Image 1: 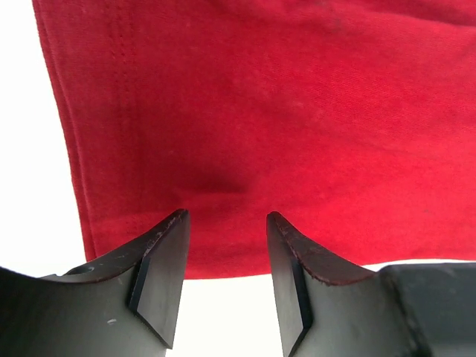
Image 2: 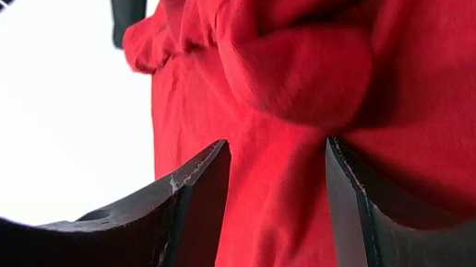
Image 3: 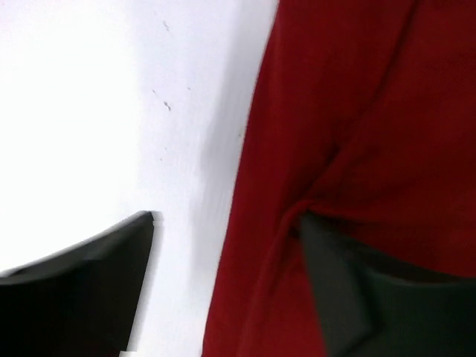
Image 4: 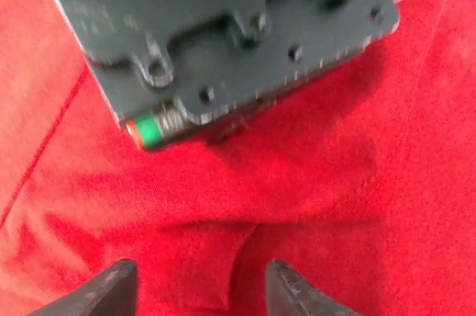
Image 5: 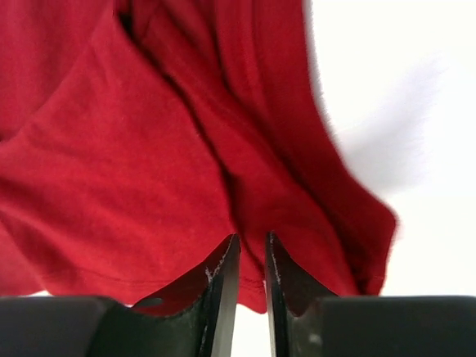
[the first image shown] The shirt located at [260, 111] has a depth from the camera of 14 cm.
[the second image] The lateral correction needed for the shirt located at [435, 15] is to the right.
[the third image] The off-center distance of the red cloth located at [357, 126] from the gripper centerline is 6 cm to the right.
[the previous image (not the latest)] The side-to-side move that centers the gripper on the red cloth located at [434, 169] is 9 cm to the right.
